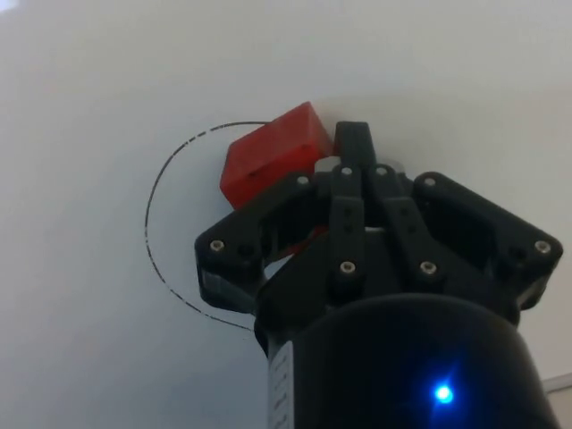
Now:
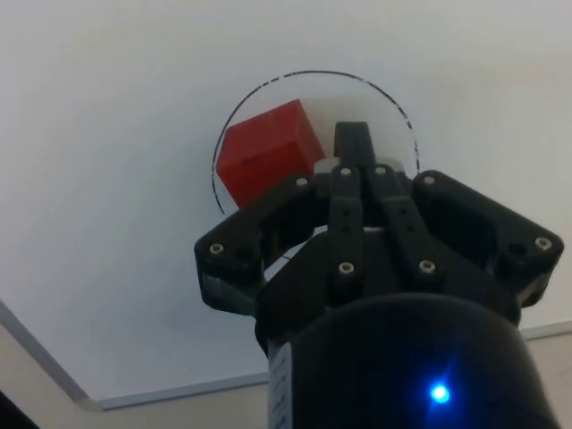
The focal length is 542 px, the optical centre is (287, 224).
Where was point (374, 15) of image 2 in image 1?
[300, 60]
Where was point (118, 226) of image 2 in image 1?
[50, 305]
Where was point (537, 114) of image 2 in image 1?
[490, 154]
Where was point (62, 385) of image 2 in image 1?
out of view
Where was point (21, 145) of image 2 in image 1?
out of view
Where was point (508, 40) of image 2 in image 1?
[447, 77]
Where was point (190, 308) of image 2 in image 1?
[141, 390]
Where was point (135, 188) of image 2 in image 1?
[64, 261]
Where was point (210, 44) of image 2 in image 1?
[128, 100]
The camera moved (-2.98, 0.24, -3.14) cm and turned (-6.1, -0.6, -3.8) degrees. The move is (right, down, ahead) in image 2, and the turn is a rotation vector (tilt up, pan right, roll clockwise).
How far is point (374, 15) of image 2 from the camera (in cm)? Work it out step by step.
Match in image 1: (300, 60)
Lens distortion: small
Corrected for the turn = (300, 60) rotated by (6.1, 0.6, 3.8) degrees = (320, -4)
Shift in x = 320 - 374 = -54 px
Pixels from centre = 320 - 287 = 33 px
Depth = (focal length × move right - pixels from centre × move ahead) / shift = (542 × (-2.98) - 33 × (-3.14)) / (-54) = (-1615.16 - (-103.62)) / (-54) = -1511.54 / (-54) = 28.0 cm
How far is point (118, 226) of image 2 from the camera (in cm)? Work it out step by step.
Match in image 1: (50, 305)
Lens distortion: small
Corrected for the turn = (50, 305) rotated by (6.1, 0.6, 3.8) degrees = (56, 231)
Shift in x = 56 - 118 = -62 px
Pixels from centre = 56 - 287 = -231 px
Depth = (focal length × move right - pixels from centre × move ahead) / shift = (542 × (-2.98) - (-231) × (-3.14)) / (-62) = (-1615.16 - 725.34) / (-62) = -2340.5 / (-62) = 37.8 cm
